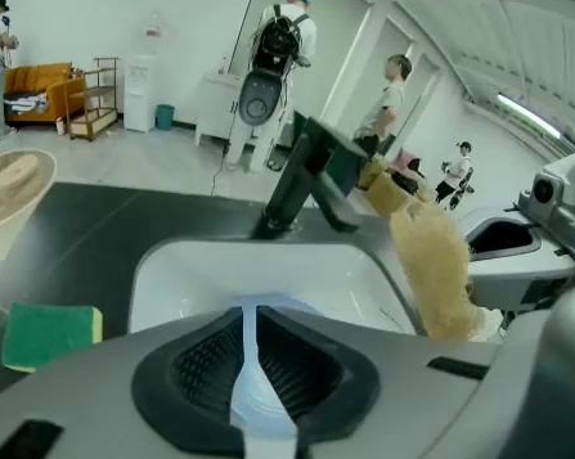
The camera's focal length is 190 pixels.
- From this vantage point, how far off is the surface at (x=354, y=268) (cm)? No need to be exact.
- Roughly 43 cm
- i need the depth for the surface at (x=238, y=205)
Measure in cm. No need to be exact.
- Roughly 33 cm
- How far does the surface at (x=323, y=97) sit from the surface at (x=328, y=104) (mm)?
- Roughly 142 mm
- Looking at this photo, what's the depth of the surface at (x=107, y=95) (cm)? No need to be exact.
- Roughly 131 cm
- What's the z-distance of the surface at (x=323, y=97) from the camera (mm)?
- Roughly 2552 mm
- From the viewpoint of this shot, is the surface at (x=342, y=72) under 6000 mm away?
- Yep
